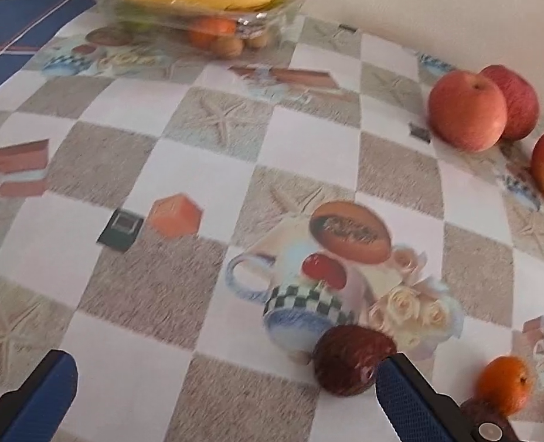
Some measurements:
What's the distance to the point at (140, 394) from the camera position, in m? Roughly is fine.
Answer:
0.15 m
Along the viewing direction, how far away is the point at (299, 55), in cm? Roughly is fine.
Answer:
32 cm
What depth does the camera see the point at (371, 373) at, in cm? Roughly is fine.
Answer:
15 cm
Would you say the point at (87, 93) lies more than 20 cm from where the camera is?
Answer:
yep
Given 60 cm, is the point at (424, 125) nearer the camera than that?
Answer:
yep
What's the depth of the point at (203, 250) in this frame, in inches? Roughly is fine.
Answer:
7 in
